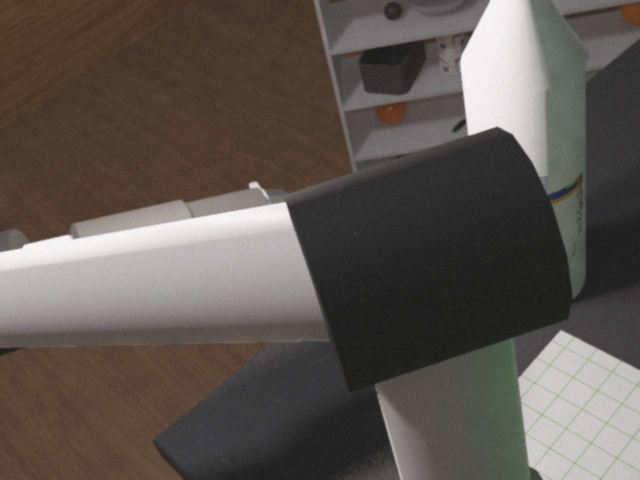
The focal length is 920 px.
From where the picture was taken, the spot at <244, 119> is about 270cm away.
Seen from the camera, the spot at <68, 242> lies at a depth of 50cm.
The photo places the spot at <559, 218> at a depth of 72cm.
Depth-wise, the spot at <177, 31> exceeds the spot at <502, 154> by 282cm.
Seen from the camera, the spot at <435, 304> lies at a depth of 30cm.
